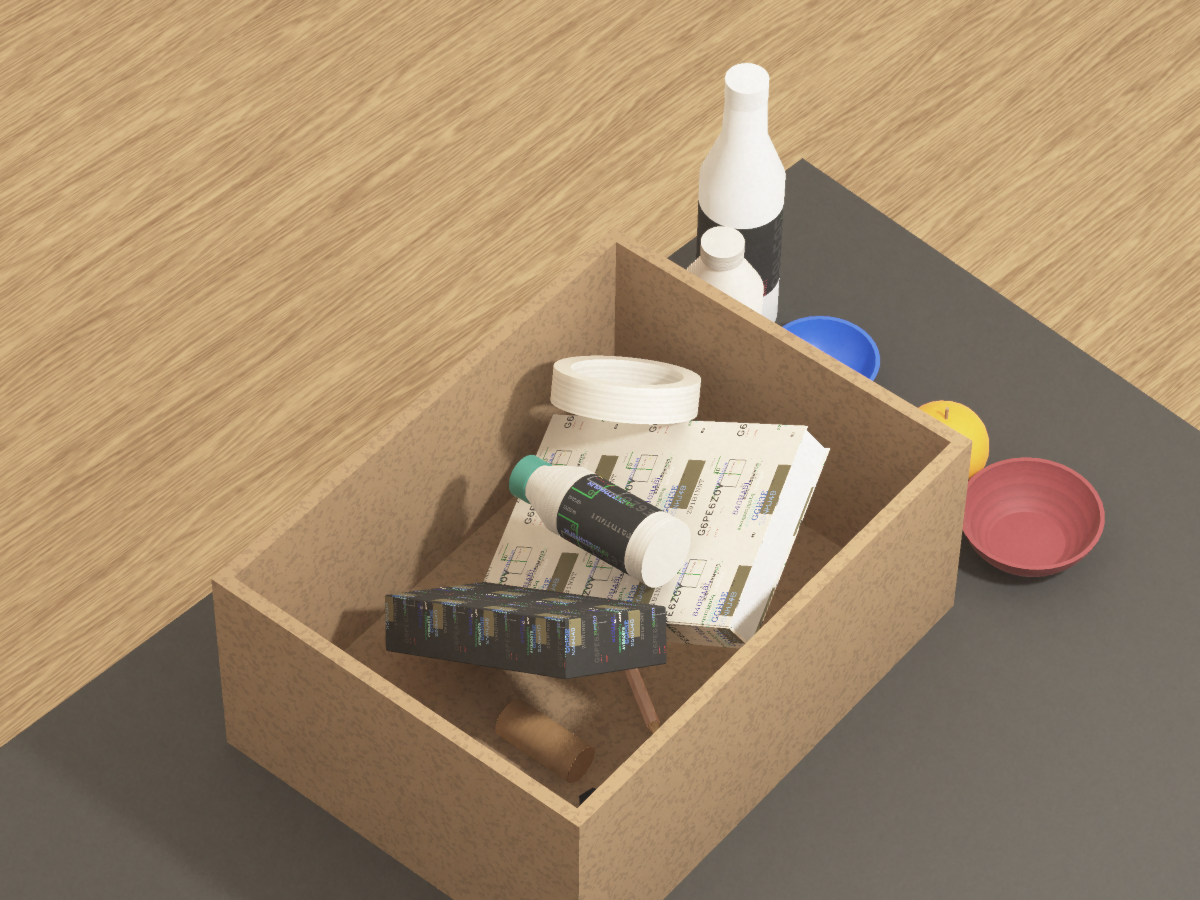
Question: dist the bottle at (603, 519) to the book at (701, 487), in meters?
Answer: 0.08

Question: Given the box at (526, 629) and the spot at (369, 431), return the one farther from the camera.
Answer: spot at (369, 431)

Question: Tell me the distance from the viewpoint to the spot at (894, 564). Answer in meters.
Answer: 2.71

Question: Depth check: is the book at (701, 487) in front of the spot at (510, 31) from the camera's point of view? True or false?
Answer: true

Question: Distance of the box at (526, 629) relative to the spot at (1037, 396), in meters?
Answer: 0.50

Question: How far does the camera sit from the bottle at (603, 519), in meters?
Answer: 2.69

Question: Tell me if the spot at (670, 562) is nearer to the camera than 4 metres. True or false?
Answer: true

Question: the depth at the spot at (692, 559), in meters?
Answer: 2.71

